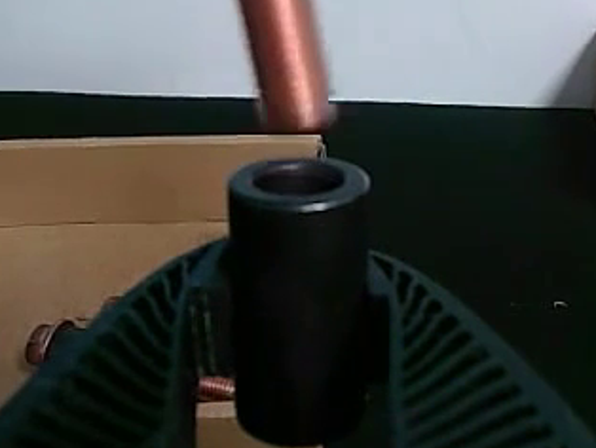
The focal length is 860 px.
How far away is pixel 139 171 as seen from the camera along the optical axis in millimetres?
373

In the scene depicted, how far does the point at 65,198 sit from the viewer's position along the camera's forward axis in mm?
382

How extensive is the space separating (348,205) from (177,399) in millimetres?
33

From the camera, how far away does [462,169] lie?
426mm

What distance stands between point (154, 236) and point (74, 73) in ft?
0.498

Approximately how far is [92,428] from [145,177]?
0.939 feet

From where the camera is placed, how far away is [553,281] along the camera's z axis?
1.164 ft

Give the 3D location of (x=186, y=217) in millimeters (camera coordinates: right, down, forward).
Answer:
(-49, -3, 387)

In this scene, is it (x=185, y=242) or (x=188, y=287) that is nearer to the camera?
(x=188, y=287)

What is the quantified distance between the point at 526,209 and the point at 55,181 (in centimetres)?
21.2

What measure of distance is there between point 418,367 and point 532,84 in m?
0.384

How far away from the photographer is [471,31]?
1.463ft

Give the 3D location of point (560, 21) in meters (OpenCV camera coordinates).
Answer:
(0.138, -0.105, 0.439)

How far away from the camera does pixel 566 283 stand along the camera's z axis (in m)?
0.353

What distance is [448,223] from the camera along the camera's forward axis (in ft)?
1.285

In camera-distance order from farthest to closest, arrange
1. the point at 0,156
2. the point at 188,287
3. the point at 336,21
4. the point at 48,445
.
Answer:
the point at 336,21, the point at 0,156, the point at 188,287, the point at 48,445

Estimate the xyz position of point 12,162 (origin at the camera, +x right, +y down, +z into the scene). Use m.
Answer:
(-0.122, -0.027, 0.371)

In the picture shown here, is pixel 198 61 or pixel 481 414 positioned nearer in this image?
pixel 481 414

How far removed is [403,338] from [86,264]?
279 millimetres

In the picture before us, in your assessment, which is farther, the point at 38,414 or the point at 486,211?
the point at 486,211

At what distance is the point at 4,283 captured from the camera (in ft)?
1.195

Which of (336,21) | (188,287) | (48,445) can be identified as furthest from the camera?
(336,21)

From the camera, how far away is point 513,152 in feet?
1.433
